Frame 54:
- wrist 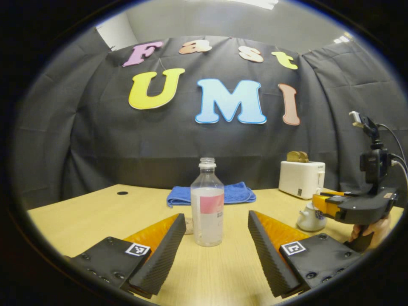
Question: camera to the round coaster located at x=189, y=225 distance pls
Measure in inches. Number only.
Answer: 12.9

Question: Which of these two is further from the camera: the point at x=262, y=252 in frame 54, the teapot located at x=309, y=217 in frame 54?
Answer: teapot located at x=309, y=217 in frame 54

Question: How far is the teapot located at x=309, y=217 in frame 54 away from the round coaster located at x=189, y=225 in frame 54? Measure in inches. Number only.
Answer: 12.5

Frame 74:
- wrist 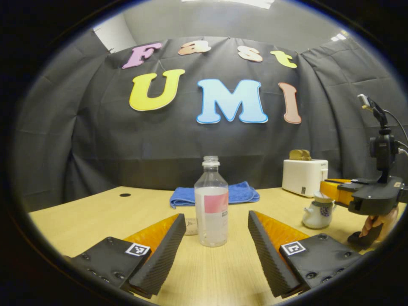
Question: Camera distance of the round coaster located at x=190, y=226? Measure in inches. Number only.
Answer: 12.4

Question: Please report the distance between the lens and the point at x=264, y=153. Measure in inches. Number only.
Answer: 26.0

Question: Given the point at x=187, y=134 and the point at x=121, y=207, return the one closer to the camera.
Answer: point at x=121, y=207

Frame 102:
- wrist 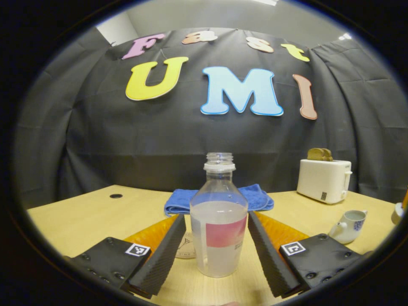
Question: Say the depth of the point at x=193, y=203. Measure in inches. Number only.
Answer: 5.1

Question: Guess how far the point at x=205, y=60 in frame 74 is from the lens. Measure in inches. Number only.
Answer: 27.4

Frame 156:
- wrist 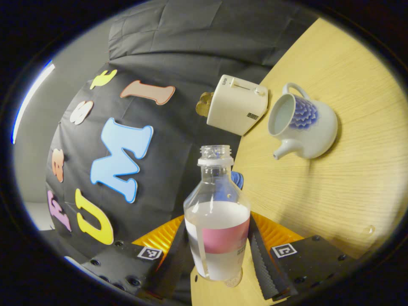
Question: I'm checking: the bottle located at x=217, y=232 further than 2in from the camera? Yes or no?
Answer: Yes.

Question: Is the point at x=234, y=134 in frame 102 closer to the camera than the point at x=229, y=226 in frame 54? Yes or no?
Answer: No.

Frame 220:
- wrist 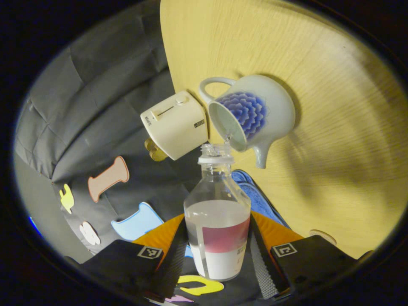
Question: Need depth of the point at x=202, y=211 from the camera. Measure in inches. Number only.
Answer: 4.0

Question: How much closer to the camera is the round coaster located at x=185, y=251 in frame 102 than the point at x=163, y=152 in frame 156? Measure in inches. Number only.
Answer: 14.2

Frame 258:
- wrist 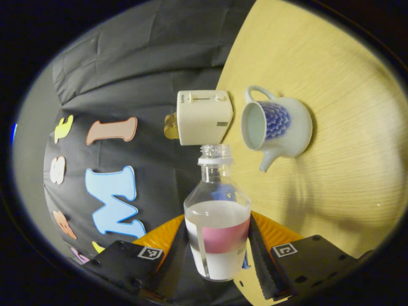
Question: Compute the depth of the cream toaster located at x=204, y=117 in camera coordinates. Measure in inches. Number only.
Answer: 13.8

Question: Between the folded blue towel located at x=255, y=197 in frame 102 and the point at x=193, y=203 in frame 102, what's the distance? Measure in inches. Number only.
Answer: 14.6

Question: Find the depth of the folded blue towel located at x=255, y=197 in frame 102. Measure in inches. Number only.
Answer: 16.7

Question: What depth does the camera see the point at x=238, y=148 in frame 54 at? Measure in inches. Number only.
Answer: 26.3

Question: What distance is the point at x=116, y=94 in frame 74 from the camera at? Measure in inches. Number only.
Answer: 27.4

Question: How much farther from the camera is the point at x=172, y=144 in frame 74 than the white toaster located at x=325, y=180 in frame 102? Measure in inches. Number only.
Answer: 13.8

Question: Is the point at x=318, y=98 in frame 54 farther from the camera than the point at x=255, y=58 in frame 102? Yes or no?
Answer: Yes.

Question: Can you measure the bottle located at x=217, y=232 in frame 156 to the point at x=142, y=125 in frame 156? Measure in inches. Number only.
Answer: 24.2

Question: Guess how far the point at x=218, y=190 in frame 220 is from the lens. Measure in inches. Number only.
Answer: 4.3

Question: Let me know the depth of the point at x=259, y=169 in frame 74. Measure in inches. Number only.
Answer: 26.0

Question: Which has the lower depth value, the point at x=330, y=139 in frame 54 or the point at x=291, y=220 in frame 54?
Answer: point at x=291, y=220 in frame 54

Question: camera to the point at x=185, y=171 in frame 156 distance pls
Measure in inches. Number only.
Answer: 21.6

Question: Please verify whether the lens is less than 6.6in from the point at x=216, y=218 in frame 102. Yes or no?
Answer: Yes.

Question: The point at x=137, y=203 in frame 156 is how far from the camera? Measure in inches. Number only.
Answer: 20.1

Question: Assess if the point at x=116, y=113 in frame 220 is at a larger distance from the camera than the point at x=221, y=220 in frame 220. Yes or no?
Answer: Yes.

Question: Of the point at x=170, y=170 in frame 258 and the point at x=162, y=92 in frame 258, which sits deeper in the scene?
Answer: point at x=162, y=92 in frame 258

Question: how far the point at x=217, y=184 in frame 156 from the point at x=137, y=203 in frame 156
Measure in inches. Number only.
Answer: 21.7

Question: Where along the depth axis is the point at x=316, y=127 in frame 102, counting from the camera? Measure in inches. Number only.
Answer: 21.1

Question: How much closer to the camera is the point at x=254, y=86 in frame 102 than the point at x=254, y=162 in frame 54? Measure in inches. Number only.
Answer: 4.8

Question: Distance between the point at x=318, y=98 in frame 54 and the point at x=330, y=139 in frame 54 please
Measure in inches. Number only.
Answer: 14.4

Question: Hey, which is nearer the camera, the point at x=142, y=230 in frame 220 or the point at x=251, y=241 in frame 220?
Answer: point at x=251, y=241 in frame 220

